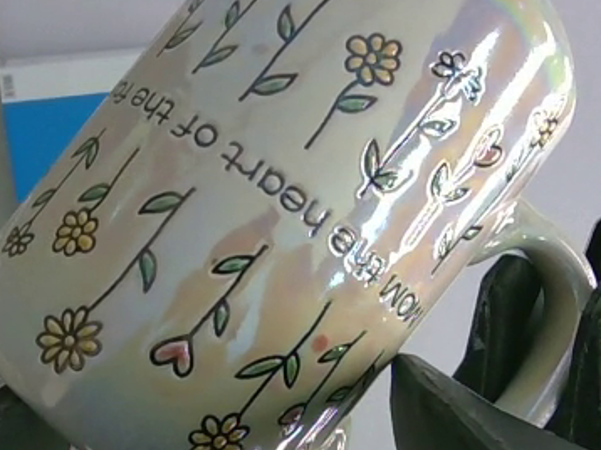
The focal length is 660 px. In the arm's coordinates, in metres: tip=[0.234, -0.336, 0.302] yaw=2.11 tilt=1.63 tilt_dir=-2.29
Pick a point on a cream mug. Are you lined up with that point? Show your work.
Cream mug: pixel (326, 140)
Where the gripper would land if lowered vertically: (229, 369)
Error right in the image ≈ -0.053 m (as if seen from straight overhead; perspective puts the point's pixel right of the landing spot)
Error up in the image ≈ -0.011 m (as if seen from straight overhead; perspective puts the point's pixel above the landing spot)
Image right, in the arm's axes = (cos(yaw), sin(yaw)) = (cos(2.11), sin(2.11)) = (-0.513, 0.858)
Image up, in the arm's axes = (-sin(yaw), cos(yaw)) = (-0.858, -0.513)
Move = error right * image right + error up * image up = -0.053 * (-0.513, 0.858) + (-0.011) * (-0.858, -0.513) = (0.037, -0.040) m
New position = tip + move = (0.234, -0.336) + (0.037, -0.040) = (0.271, -0.376) m
Distance to move = sqrt(0.037^2 + (-0.040)^2) = 0.054 m
Lined up (within 0.02 m)? 0.054 >= 0.02, so no
